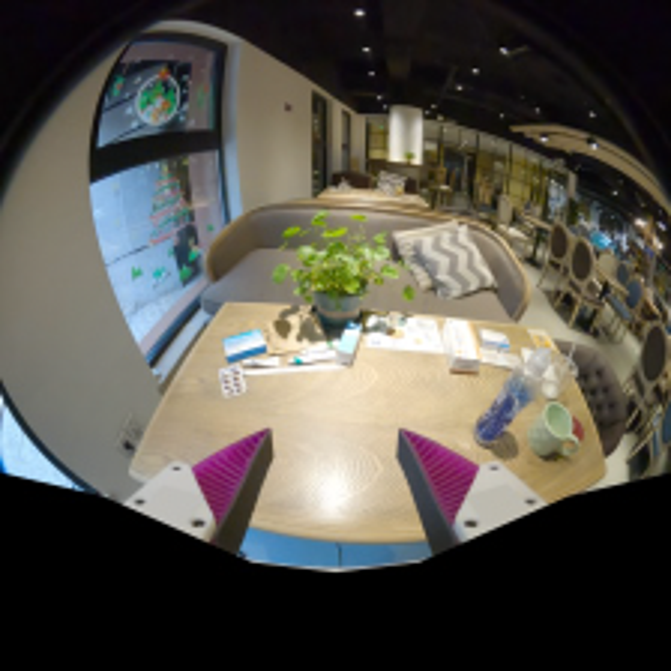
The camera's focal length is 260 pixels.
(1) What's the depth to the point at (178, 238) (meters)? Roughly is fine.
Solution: about 1.23 m
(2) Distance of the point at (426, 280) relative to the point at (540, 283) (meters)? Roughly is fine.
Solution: about 2.63 m
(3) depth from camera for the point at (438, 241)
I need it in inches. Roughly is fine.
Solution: about 53 in
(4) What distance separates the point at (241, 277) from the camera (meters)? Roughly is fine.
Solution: about 1.36 m
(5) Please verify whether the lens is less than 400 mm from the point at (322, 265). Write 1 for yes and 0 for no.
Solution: 0
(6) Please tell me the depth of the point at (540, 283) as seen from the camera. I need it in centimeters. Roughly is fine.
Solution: about 266 cm
